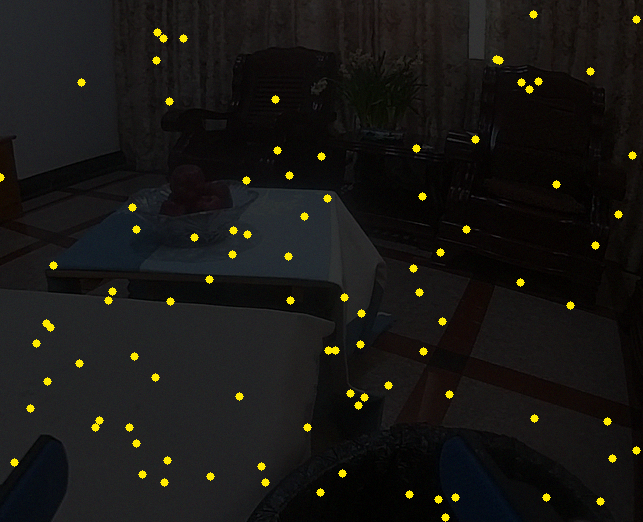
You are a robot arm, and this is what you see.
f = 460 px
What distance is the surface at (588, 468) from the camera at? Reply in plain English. Maybe 1.00 metres.
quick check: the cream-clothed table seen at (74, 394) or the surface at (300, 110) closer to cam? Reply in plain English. It looks like the cream-clothed table seen at (74, 394) is nearer.
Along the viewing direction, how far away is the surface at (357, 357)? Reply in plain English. Maybe 1.44 metres.
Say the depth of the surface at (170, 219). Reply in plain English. Its depth is about 0.84 metres.
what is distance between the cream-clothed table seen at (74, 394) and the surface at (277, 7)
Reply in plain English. 3.05 metres
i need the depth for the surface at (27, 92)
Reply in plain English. Its depth is about 2.93 metres.
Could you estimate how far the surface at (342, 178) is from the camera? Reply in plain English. Maybe 2.70 metres.
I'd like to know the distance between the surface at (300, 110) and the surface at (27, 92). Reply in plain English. Straight line: 2.19 metres.
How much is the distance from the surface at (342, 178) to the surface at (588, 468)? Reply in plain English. Close to 2.07 metres.
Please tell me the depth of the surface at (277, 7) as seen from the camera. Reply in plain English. That's 2.84 metres.
